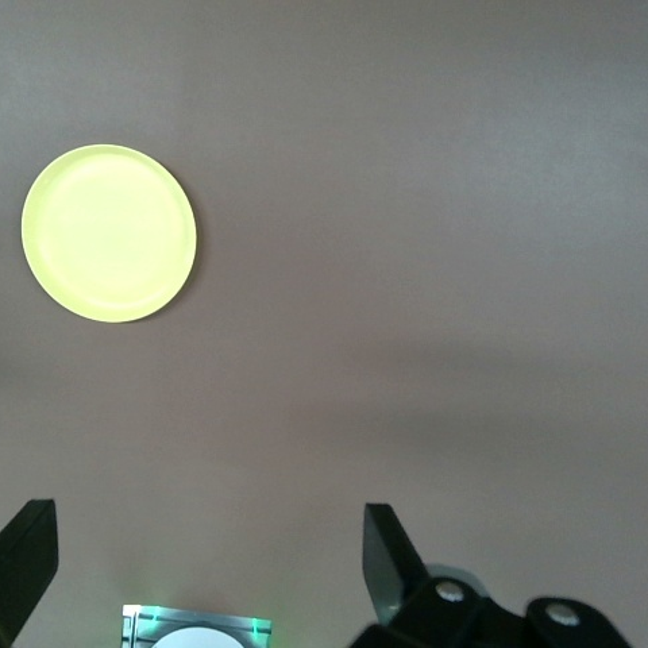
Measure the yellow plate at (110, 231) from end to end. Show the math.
True span: about 18.8 cm
Opposite edges: (109, 145), (109, 321)
Span in the image = 321 - 145 = 176 px
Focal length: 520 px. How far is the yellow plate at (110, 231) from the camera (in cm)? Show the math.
Distance = focal length * true span / span in the image = 520 * 18.8 / 176 = 55.5 cm
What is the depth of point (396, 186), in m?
0.548
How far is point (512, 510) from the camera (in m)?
0.634
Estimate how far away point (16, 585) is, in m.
0.123
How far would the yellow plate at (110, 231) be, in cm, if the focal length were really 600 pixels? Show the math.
Distance = focal length * true span / span in the image = 600 * 18.8 / 176 = 64.1 cm
